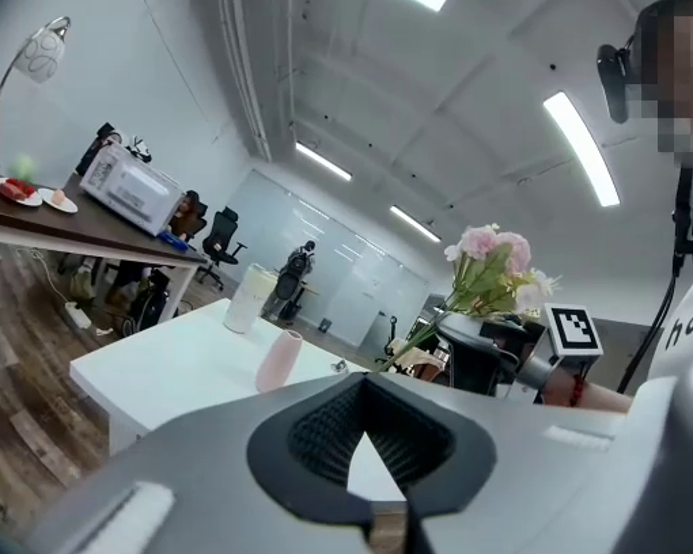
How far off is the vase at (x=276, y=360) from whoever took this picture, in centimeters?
36.1 cm

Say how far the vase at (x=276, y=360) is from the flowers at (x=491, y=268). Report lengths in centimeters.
37.2 cm

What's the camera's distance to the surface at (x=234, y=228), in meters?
3.355 m

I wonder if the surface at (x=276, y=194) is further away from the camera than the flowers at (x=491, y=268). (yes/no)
yes

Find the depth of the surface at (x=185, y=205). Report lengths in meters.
1.813 m

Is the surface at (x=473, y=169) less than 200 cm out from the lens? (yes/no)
no

